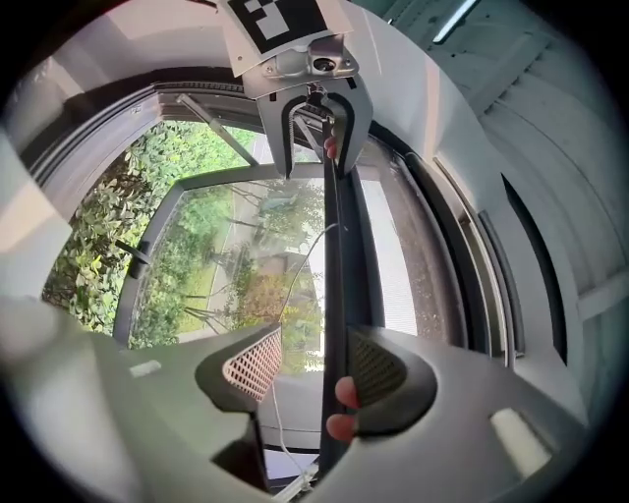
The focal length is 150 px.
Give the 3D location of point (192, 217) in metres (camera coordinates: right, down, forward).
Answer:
(-0.410, -0.114, 0.411)

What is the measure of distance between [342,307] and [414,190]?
0.36m

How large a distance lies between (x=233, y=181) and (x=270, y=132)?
1.353 ft

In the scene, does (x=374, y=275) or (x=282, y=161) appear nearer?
(x=374, y=275)

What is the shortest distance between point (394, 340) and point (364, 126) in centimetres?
18.3

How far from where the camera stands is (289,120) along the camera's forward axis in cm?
11.8

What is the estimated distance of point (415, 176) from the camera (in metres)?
0.33

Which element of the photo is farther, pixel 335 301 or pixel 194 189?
pixel 194 189

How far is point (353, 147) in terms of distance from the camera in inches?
5.37

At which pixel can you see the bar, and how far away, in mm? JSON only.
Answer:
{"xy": [333, 247], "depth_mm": 128}

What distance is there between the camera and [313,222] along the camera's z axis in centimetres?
37.1

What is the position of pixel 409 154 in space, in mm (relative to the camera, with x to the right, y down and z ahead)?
(293, -299, 366)

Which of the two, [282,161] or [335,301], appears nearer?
[335,301]

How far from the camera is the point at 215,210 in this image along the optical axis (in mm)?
415

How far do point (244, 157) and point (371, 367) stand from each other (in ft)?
1.82

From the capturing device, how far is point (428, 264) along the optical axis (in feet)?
0.83

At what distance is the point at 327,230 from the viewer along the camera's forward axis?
0.437 feet

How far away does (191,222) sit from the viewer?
15.88 inches
